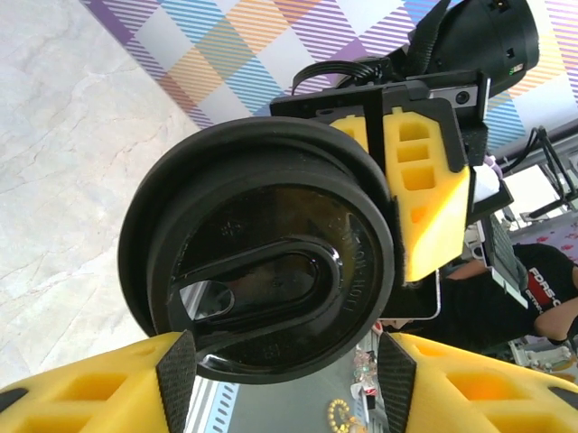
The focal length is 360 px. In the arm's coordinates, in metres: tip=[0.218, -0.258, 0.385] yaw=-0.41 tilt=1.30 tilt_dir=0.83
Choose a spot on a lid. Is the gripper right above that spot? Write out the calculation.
Lid: pixel (271, 271)
Going straight down, the gripper lands at: (217, 372)
Error right in the picture ≈ -0.005 m (measured parallel to the ground, though from here the point appears right of the landing spot)
Error up in the picture ≈ 0.023 m
Picture right, in the arm's axes = (cos(yaw), sin(yaw)) = (cos(-0.41), sin(-0.41)) = (0.917, -0.399)
Picture up, in the arm's axes = (-sin(yaw), cos(yaw)) = (0.399, 0.917)
Move = error right · picture right + error up · picture up = -0.005 · (0.917, -0.399) + 0.023 · (0.399, 0.917) = (0.005, 0.023) m
New position = tip + move = (0.218, -0.258) + (0.005, 0.023) = (0.223, -0.235) m
Length of the move = √(0.005² + 0.023²) = 0.024 m
Lined up (within 0.02 m)? 0.024 ≥ 0.02, so no
